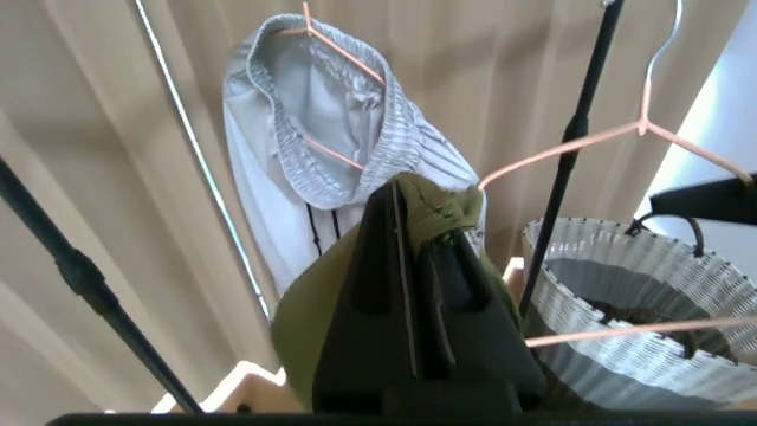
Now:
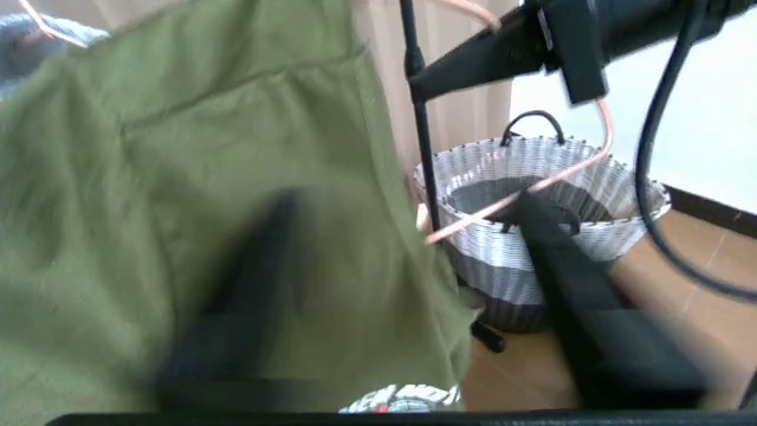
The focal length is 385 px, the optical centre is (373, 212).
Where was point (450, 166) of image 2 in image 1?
[562, 234]
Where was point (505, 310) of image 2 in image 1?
[570, 398]
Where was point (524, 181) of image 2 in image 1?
[637, 277]
